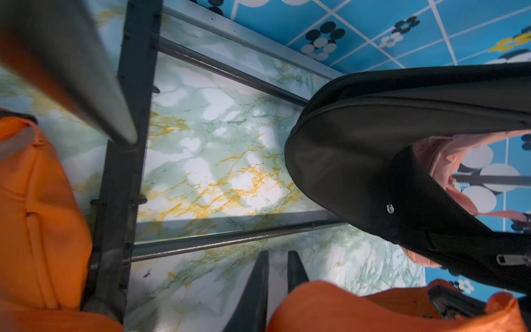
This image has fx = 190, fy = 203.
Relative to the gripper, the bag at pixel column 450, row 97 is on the right.
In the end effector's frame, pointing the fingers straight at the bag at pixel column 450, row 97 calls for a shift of 11.5 cm right and 6.5 cm up.
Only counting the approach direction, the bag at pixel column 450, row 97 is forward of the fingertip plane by 6.2 cm.
